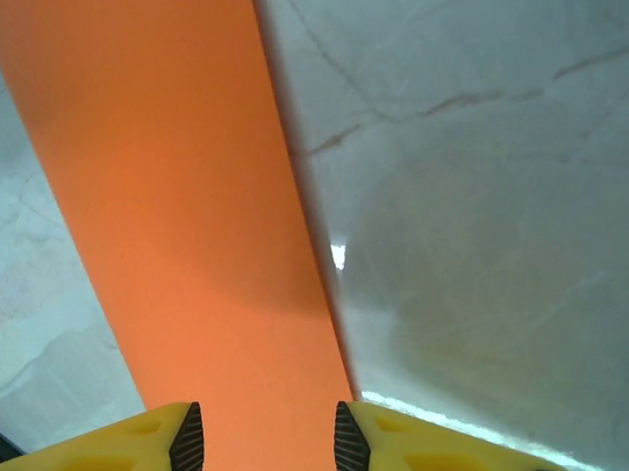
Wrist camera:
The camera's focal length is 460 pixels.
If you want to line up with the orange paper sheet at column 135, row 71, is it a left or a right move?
left
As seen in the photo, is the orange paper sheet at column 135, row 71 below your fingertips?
no
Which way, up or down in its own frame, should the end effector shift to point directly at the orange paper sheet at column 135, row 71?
up
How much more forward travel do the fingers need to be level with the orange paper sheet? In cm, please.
5
